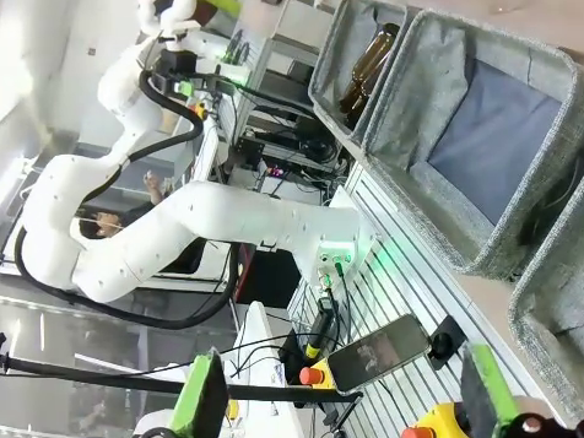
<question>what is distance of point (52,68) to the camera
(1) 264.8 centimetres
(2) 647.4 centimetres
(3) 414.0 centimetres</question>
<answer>3</answer>
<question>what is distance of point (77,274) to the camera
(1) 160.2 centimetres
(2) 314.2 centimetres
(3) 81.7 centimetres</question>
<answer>3</answer>
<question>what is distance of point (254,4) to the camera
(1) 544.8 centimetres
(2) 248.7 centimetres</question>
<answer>2</answer>
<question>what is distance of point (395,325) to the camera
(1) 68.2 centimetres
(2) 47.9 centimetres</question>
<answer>1</answer>
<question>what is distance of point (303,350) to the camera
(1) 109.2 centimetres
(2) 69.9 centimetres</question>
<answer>1</answer>
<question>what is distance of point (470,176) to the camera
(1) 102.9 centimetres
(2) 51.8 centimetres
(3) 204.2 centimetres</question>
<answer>2</answer>
